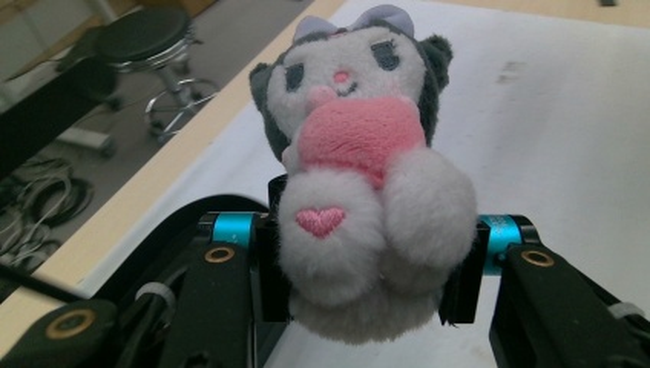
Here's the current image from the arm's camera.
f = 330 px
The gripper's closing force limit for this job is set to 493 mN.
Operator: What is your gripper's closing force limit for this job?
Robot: The closing force limit is 493 mN.
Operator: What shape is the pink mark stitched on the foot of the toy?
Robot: The pink mark is heart-shaped.
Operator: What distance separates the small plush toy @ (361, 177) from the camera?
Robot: I'd estimate 6.8 centimeters.
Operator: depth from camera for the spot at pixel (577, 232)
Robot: 28.9 centimeters.
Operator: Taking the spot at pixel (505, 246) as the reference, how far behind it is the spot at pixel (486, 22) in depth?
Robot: The spot at pixel (486, 22) is farther by 40.8 centimeters.
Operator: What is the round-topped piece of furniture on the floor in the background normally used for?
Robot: Sitting on
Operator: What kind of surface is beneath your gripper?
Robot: A light wooden table partly covered by a white sheet is beneath the gripper.
